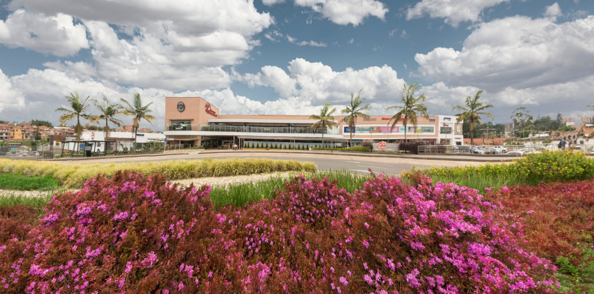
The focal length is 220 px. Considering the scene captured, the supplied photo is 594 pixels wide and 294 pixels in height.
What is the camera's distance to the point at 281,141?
44.6 metres

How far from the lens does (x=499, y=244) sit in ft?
5.56

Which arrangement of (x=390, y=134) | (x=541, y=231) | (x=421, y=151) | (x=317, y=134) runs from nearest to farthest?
(x=541, y=231) → (x=421, y=151) → (x=317, y=134) → (x=390, y=134)

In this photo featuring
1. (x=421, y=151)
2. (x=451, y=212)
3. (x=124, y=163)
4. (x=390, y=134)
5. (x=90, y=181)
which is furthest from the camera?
(x=390, y=134)

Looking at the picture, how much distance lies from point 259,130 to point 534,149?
131ft

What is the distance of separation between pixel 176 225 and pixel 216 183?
21.6 ft

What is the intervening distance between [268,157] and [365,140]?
129ft

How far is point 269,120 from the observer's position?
53.2 m

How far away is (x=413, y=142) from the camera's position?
29.8 meters

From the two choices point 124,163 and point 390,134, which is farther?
point 390,134

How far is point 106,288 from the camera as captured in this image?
1460 millimetres

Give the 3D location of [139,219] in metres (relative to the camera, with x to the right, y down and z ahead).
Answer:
(-1.48, 0.68, 2.09)

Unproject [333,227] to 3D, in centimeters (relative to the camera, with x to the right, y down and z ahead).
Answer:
(43, 96, 267)

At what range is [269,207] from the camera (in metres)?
3.46

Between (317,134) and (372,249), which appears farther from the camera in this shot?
(317,134)

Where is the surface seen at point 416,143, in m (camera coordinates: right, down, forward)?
(15.30, -0.43, 28.48)

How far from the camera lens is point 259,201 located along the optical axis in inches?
163

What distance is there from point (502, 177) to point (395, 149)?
2660 cm

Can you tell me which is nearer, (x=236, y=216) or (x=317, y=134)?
(x=236, y=216)

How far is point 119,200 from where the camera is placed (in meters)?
2.31

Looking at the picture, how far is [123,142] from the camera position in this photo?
41594 mm

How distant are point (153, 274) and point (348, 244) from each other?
1.64 m

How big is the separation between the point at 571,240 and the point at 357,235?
3.15 meters
